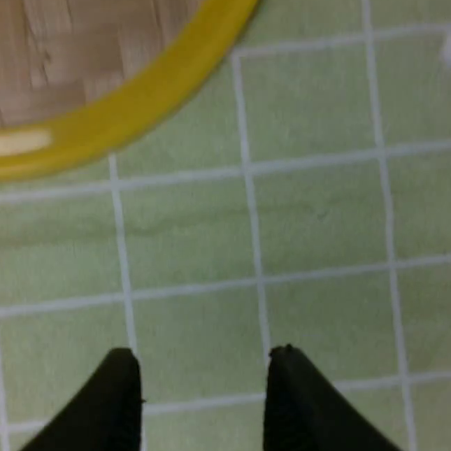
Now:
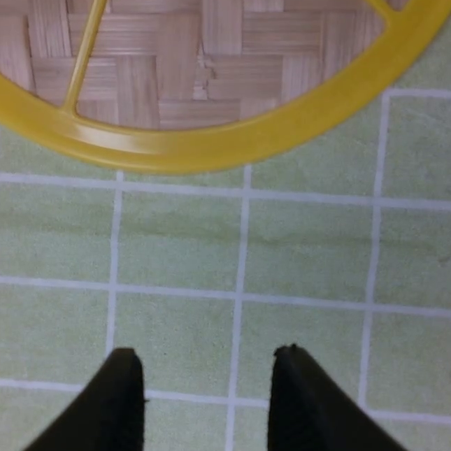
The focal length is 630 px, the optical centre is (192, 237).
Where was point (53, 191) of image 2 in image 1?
out of view
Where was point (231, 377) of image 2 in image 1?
hidden
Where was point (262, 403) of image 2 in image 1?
[172, 400]
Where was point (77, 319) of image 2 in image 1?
out of view
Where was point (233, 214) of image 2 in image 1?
[105, 209]
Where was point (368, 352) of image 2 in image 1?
[270, 324]
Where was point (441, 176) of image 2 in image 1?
[304, 133]
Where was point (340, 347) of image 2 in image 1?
[241, 325]
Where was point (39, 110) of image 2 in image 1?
out of view
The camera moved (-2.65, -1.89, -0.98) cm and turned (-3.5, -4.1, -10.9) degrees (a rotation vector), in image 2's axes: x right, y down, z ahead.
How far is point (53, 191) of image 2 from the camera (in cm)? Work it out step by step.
In image 1: out of view, so can't triangulate
Depth by eye ≈ 23.4 cm
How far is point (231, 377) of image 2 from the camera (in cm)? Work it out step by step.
In image 1: hidden, so can't triangulate
Depth by eye ≈ 23.6 cm
